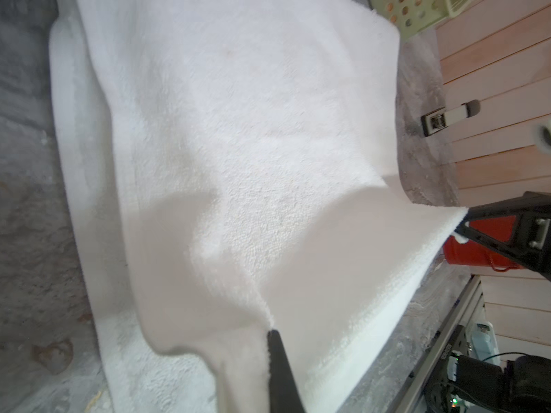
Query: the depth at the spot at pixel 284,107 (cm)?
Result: around 18.5 cm
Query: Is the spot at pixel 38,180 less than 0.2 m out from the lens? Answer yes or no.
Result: yes
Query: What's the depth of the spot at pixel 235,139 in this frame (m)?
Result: around 0.152 m
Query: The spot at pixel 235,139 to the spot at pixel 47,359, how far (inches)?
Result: around 5.6 in
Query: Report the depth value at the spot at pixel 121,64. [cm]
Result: around 12.0 cm
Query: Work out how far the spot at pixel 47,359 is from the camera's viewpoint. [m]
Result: around 0.098 m
